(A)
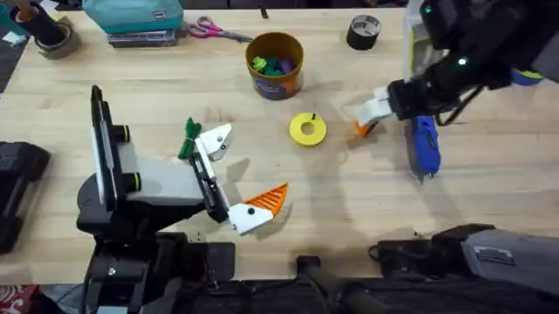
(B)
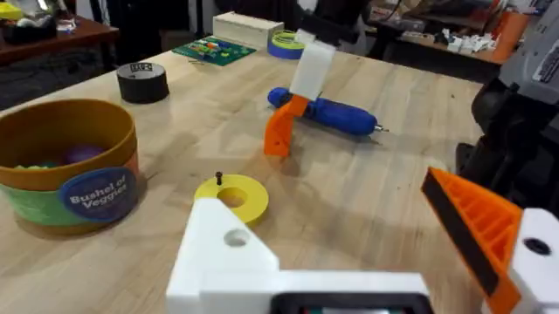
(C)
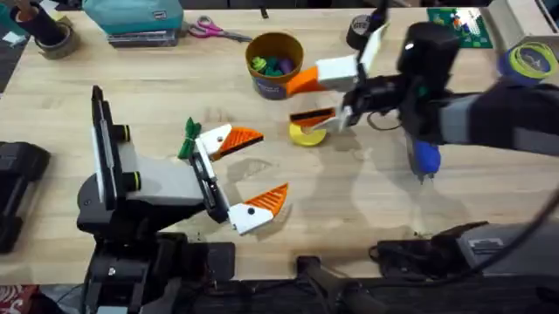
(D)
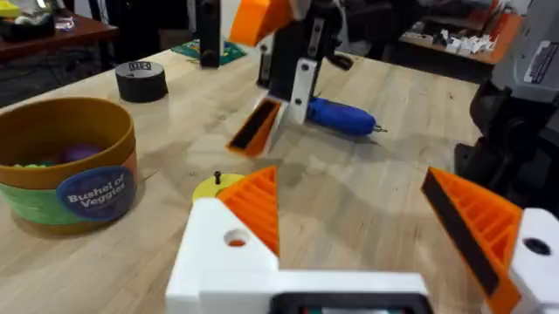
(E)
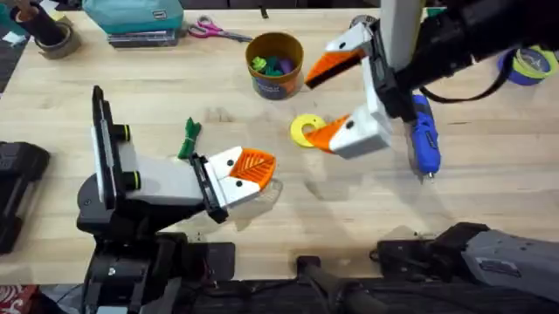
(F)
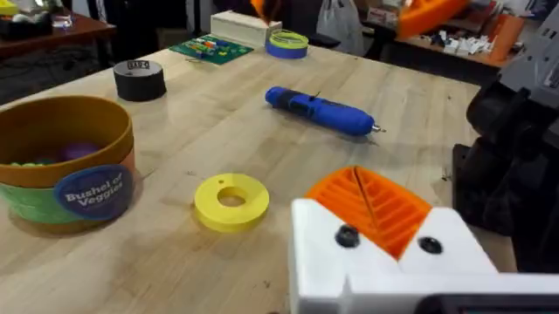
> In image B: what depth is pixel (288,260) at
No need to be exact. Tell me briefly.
About 13 inches from the camera.
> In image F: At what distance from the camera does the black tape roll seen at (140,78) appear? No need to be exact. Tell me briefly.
That's 22 inches.
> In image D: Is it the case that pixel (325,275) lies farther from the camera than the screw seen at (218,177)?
no
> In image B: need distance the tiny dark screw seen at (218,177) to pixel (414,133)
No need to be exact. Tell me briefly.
~15 inches
